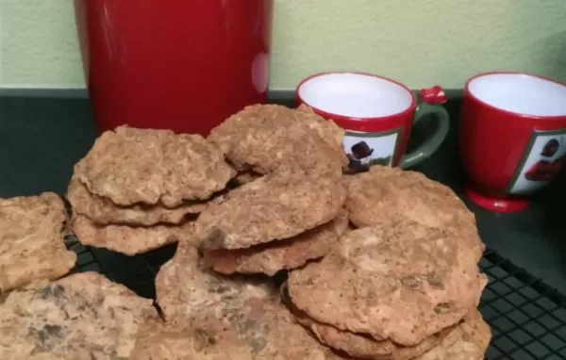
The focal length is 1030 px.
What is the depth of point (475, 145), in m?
0.749
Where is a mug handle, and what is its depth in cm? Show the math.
Location: (441, 133)
Endpoints: (416, 164), (441, 88)
Size in pixels = √((441 − 416)² + (164 − 88)²) = 80 px
True size ≈ 5.8 cm
Distance = focal length × true size ÷ size in pixels = 1030 × 5.8 ÷ 80 = 74.7 cm
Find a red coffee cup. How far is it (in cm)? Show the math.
Location: (374, 116)
Endpoints: (298, 86), (441, 140)
Size in pixels = √((441 − 298)² + (140 − 86)²) = 153 px
True size ≈ 11.1 cm
Distance = focal length × true size ÷ size in pixels = 1030 × 11.1 ÷ 153 = 74.7 cm
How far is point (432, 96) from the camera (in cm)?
75.1
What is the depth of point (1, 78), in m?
0.814
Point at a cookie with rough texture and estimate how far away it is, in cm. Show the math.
Location: (391, 283)
Endpoints: (289, 290), (485, 277)
Size in pixels = √((485 − 289)² + (290 − 277)²) = 196 px
True size ≈ 10.8 cm
Distance = focal length × true size ÷ size in pixels = 1030 × 10.8 ÷ 196 = 56.8 cm
